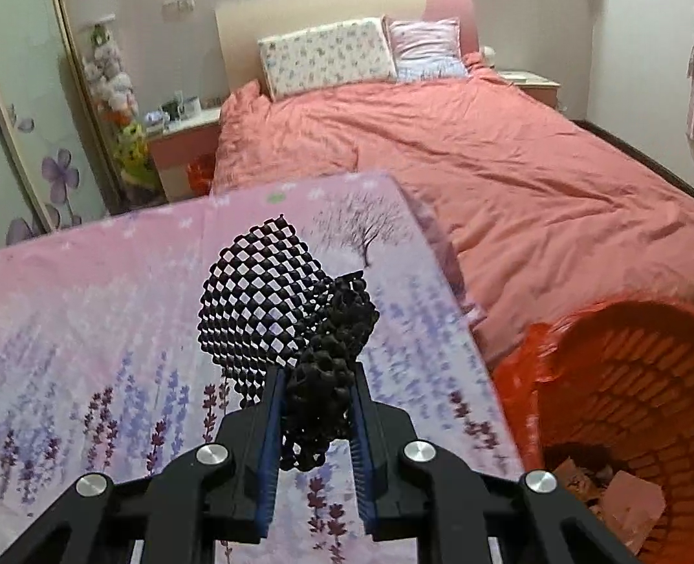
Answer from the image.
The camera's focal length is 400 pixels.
Between point x=382, y=165 and the crumpled black-and-white checked cloth located at x=279, y=324, the lens is nearest to the crumpled black-and-white checked cloth located at x=279, y=324.
Between point x=158, y=66 and point x=276, y=411, the lens is nearest to point x=276, y=411.
Between point x=585, y=238 and point x=34, y=176, the lens is nearest to point x=585, y=238.
Between point x=173, y=168 and point x=326, y=148, the lens is nearest to point x=326, y=148.
distance from the crumpled black-and-white checked cloth located at x=279, y=324 to point x=276, y=411 is roughly 4cm
